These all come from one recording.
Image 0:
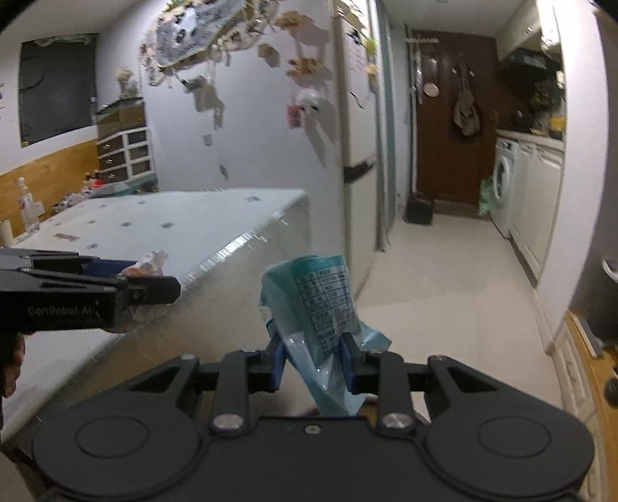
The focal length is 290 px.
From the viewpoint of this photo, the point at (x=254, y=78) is 103 cm away.
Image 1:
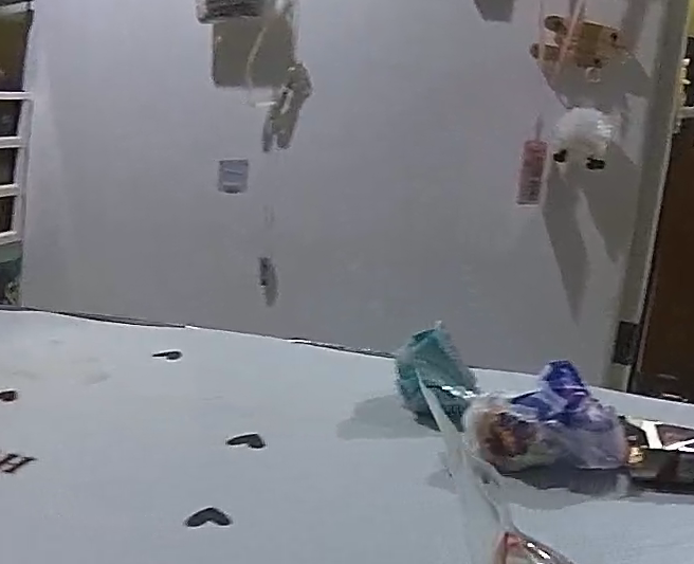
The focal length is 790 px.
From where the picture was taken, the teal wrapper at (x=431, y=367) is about 60 cm away.
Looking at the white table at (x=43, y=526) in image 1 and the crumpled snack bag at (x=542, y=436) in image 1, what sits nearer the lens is the white table.
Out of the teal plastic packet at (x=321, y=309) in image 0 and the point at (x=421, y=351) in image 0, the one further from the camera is the point at (x=421, y=351) in image 0.
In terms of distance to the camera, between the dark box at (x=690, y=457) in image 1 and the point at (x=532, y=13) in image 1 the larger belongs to the point at (x=532, y=13) in image 1.
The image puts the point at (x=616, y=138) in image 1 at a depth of 117 cm.
